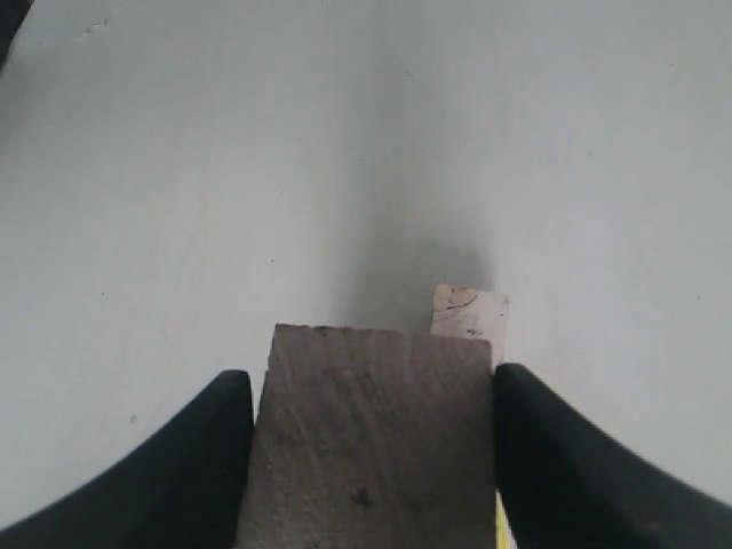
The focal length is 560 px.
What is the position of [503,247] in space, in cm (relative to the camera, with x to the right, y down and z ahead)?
(9.2, -0.3, 37.2)

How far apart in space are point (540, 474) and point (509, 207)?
1.041 feet

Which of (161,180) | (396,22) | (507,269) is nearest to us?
(507,269)

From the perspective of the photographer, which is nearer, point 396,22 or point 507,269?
point 507,269

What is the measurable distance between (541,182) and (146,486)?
0.368 meters

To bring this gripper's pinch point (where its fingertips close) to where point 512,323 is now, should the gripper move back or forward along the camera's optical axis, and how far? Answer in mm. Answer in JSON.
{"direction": "forward", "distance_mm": 223}

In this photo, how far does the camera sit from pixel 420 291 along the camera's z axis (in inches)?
13.99

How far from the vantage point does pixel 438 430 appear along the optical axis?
11.3 centimetres

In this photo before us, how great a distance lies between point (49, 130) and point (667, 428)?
0.467 metres

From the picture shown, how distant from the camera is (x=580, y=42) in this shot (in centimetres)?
47.5

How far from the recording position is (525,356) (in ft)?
1.088

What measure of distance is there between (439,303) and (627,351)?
119 mm

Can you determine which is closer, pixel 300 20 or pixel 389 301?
pixel 389 301

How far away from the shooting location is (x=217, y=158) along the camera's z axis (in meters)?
0.419

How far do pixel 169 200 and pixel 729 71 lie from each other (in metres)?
0.444

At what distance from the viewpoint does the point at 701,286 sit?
13.92 inches

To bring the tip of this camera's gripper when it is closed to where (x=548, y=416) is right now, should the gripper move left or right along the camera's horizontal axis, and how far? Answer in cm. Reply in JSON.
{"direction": "right", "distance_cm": 2.9}

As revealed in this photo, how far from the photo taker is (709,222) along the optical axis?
0.378 metres

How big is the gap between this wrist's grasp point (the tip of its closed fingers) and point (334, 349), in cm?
1.5

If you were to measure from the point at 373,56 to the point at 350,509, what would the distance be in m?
0.424

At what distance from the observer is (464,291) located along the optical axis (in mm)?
311

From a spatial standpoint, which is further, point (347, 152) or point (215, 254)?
point (347, 152)

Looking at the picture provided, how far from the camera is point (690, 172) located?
1.313 ft

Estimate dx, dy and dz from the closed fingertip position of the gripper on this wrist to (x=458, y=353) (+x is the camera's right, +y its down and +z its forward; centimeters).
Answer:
(1.8, -1.2, 0.0)

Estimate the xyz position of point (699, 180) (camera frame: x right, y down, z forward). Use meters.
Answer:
(0.234, -0.050, 0.397)

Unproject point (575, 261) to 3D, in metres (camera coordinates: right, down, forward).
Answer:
(0.136, 0.006, 0.365)

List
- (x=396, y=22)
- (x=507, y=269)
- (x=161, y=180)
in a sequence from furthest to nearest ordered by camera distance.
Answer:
1. (x=396, y=22)
2. (x=161, y=180)
3. (x=507, y=269)
